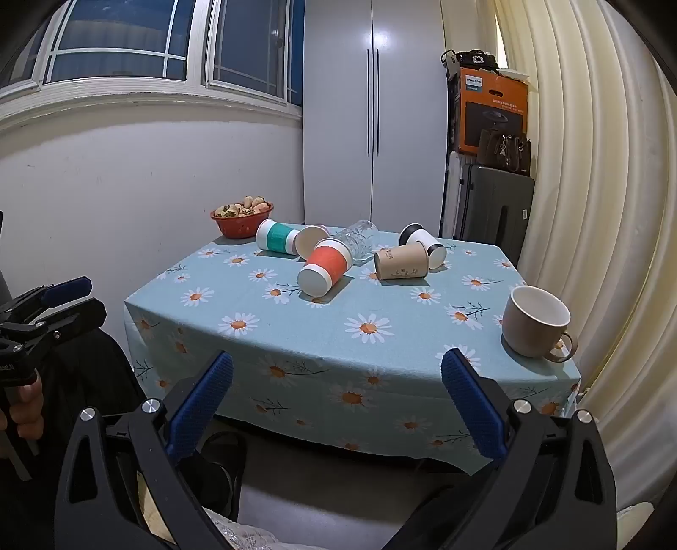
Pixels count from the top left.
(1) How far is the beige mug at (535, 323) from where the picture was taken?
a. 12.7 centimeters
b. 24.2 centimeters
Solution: b. 24.2 centimeters
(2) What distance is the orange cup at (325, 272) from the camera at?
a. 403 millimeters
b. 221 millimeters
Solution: a. 403 millimeters
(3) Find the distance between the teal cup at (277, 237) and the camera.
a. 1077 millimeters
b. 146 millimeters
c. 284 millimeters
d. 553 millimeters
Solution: d. 553 millimeters
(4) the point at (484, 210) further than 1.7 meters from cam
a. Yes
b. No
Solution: b. No
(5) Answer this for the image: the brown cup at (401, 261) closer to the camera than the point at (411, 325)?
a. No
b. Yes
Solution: a. No
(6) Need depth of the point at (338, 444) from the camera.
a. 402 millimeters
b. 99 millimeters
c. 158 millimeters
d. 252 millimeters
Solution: a. 402 millimeters
